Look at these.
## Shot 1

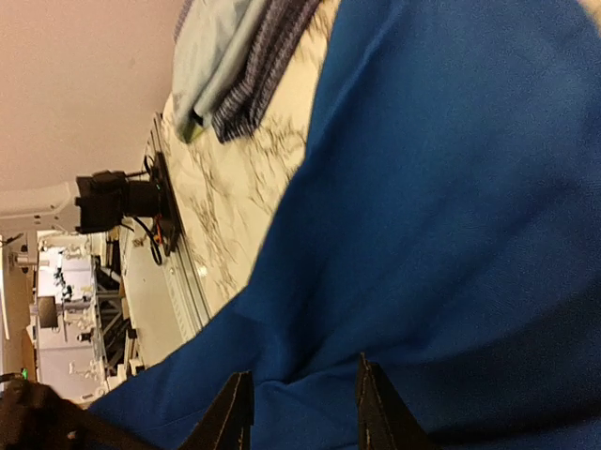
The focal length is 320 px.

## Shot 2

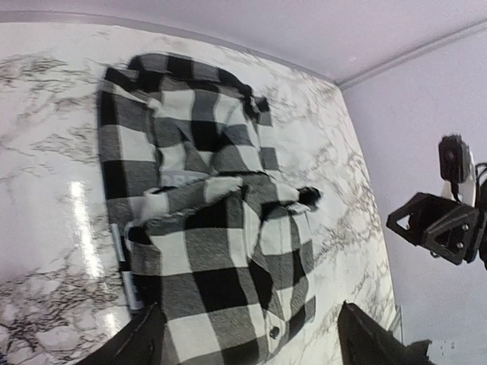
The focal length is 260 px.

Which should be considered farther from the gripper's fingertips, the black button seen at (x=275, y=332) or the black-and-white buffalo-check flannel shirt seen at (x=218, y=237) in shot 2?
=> black button
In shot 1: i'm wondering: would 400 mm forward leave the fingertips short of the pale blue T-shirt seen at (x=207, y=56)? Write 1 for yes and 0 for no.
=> 0
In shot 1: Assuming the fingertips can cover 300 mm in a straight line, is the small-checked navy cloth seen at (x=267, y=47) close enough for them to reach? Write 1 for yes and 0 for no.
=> 1
